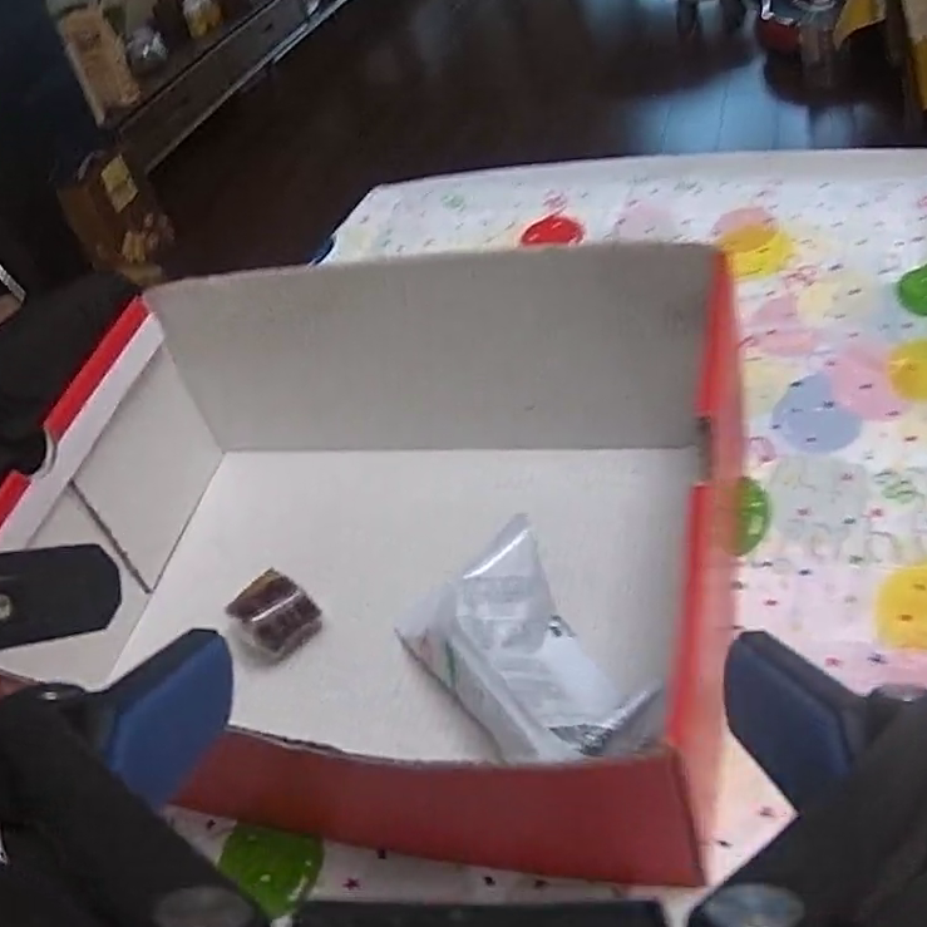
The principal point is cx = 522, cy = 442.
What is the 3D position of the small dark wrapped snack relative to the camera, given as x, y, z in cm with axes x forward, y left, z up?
(37.6, 8.5, -7.7)
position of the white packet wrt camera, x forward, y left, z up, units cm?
(33.8, -1.6, -8.5)
